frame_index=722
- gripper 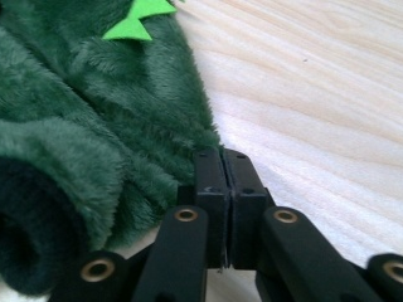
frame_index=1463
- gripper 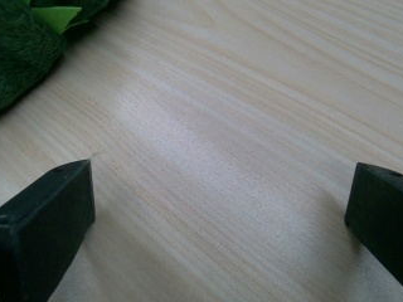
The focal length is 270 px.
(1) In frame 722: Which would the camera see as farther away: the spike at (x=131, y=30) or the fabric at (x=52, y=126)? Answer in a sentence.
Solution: I'd go with the spike.
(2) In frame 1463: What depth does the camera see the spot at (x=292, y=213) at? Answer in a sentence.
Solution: I'd estimate 0.100m.
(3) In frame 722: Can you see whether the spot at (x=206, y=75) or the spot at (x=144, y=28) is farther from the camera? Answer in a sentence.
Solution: The spot at (x=206, y=75) is the more distant one.
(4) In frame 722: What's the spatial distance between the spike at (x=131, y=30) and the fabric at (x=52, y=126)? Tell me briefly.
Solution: Straight line: 0.048m.
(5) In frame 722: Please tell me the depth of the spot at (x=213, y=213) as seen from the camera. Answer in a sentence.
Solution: I'd say 0.074m.
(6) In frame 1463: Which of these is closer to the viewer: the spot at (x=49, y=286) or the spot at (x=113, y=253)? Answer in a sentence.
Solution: It looks like the spot at (x=49, y=286) is nearer.
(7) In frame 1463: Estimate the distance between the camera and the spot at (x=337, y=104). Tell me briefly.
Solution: Somewhere near 0.124m.
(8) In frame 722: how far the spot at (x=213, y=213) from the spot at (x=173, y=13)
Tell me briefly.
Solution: Around 0.087m, point to point.
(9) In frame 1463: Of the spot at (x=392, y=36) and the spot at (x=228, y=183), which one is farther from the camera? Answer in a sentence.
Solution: That's the spot at (x=392, y=36).
